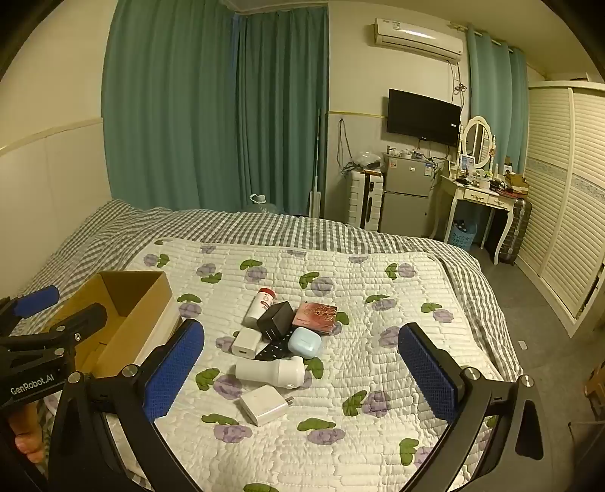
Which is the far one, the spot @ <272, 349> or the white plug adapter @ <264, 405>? The spot @ <272, 349>.
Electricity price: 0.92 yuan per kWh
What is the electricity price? 0.92 yuan per kWh
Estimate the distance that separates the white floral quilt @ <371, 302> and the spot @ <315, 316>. 11.0 cm.
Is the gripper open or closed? The gripper is open.
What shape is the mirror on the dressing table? Oval
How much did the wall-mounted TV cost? I can't tell the TV's price from a photo.
